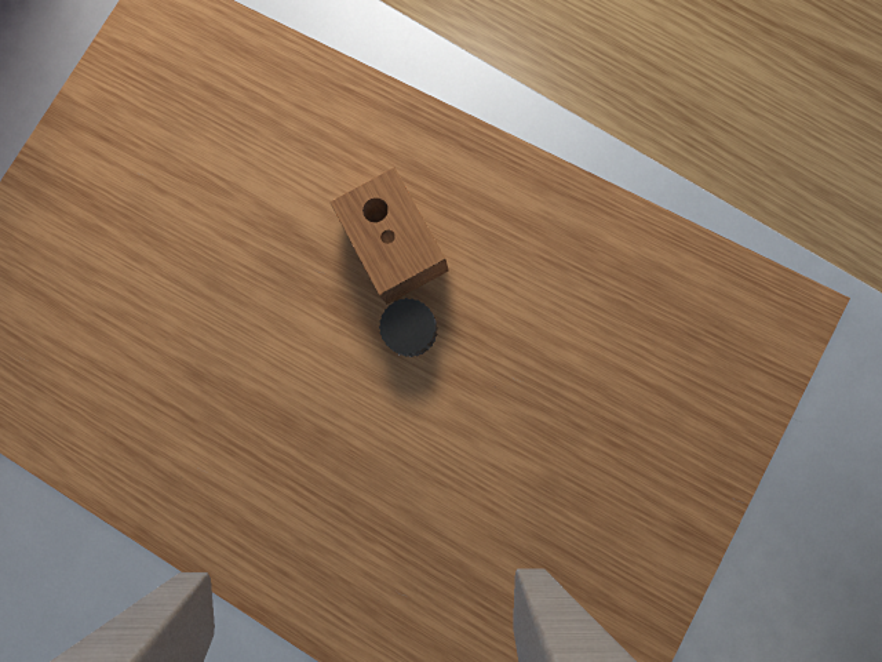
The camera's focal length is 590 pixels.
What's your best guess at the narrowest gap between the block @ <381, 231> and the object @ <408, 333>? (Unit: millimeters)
6
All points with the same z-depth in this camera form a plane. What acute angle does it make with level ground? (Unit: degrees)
10
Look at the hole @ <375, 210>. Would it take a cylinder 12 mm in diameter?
yes
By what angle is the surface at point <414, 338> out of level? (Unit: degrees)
0
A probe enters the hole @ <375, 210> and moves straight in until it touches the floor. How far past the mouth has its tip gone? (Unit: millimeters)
29
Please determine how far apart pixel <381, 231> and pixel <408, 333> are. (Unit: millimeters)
82
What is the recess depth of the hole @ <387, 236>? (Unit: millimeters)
5
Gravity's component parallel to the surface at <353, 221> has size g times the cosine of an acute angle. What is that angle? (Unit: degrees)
90
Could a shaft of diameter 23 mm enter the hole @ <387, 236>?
no
